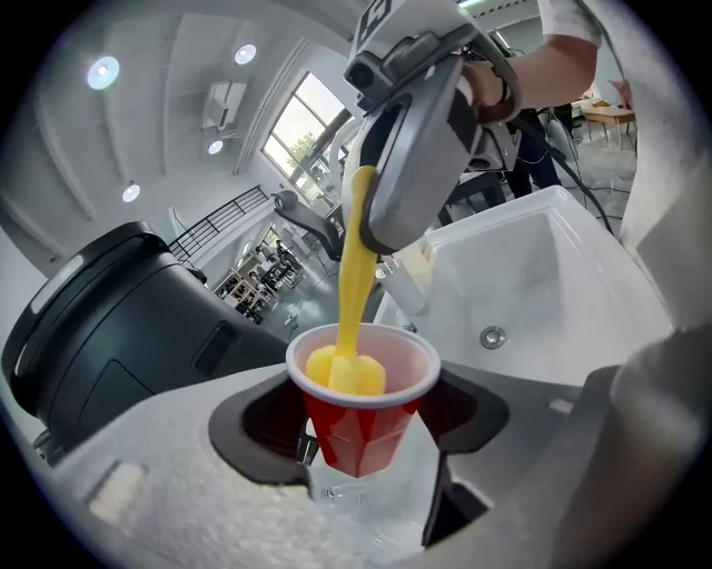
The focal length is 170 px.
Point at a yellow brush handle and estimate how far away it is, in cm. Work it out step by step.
Position in the image: (357, 259)
Edges: (341, 259), (375, 263)
Span in the image = sqrt((375 - 341)**2 + (263 - 259)**2) = 34 px
True span ~ 1.5 cm
Distance from the camera = focal length * true span / span in the image = 170 * 1.5 / 34 = 7.5 cm
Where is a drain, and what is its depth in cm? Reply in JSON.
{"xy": [493, 337], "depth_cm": 31.3}
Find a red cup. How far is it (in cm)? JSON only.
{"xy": [359, 429], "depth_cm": 6.3}
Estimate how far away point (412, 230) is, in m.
0.063
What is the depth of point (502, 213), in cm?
33.3
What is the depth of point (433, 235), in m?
0.465
